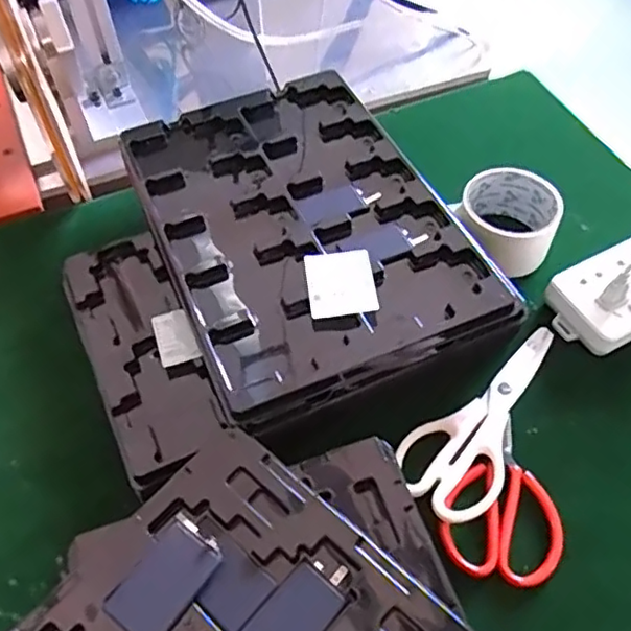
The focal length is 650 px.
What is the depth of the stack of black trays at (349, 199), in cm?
57.4
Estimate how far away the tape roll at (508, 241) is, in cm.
60.0
